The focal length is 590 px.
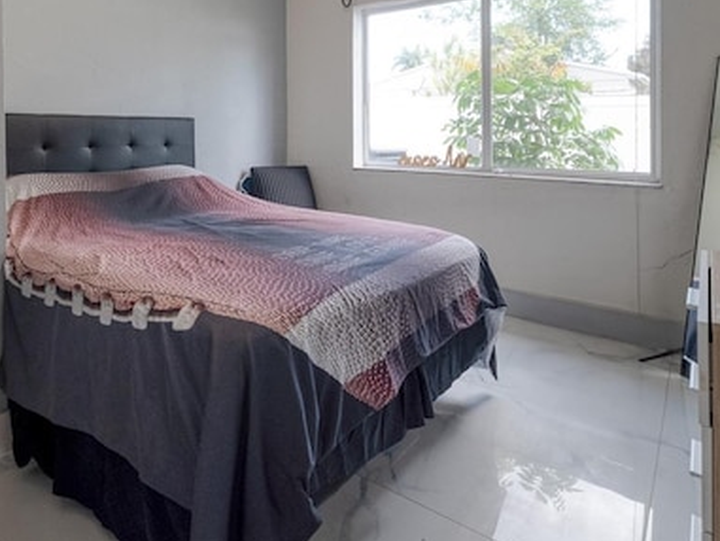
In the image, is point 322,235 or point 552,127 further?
point 552,127

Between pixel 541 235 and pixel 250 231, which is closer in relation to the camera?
pixel 250 231

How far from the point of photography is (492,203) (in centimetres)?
360

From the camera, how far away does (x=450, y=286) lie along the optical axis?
2128 mm

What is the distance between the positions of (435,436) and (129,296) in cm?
126

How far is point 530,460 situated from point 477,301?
1.89ft

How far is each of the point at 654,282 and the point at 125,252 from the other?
263 centimetres

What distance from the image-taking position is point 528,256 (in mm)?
3527

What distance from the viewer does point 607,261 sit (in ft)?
10.8

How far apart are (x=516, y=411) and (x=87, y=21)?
2753 millimetres

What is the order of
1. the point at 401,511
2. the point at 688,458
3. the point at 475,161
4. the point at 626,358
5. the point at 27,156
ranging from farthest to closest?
the point at 475,161
the point at 626,358
the point at 27,156
the point at 688,458
the point at 401,511

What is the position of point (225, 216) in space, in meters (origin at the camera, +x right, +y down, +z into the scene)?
(-0.62, -0.25, 2.65)

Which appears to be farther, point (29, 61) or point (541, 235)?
point (541, 235)

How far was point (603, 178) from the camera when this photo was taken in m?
3.30

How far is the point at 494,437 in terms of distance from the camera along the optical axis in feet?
7.35

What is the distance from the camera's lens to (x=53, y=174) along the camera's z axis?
2.51 meters

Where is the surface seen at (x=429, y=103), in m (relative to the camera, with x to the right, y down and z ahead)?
(0.46, -1.11, 3.87)

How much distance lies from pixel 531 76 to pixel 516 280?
120cm

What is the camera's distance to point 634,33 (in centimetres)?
311

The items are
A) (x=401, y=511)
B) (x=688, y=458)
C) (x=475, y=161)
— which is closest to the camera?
(x=401, y=511)

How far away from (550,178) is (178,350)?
261 cm

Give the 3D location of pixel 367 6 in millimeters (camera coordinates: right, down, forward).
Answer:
(46, -1790, 3873)

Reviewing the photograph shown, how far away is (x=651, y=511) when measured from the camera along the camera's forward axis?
1835 mm
